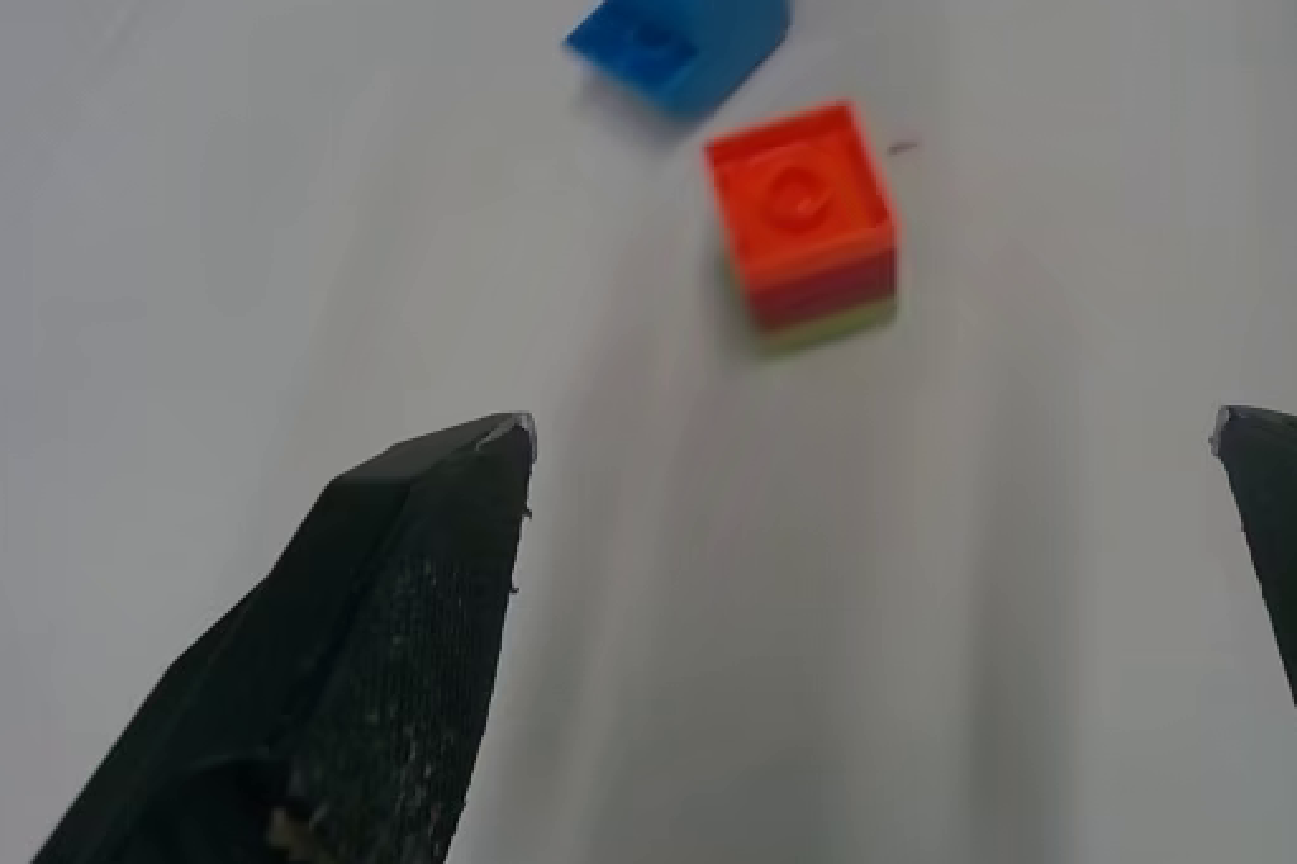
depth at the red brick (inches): 7.2
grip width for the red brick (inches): 1.2
